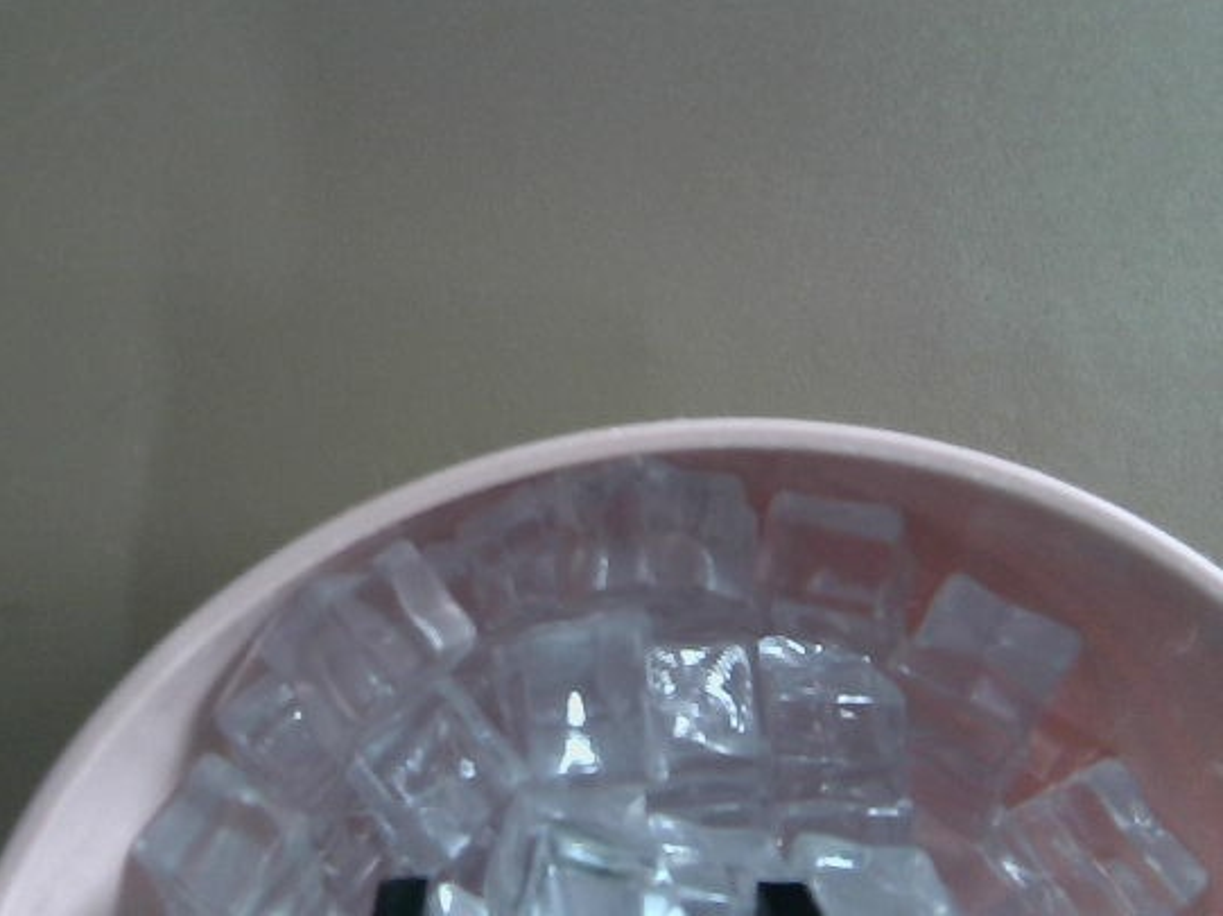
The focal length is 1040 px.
camera to the ice at [839, 566] distance pls
=> 0.175 m
need width of the ice at [839, 566]
=> 0.025 m
